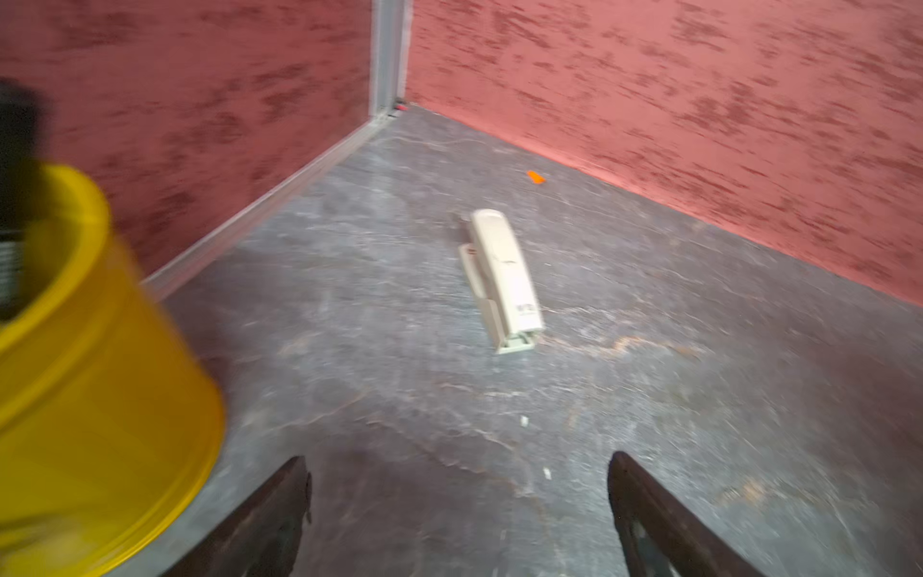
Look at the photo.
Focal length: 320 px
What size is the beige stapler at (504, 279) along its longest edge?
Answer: ~10.5 centimeters
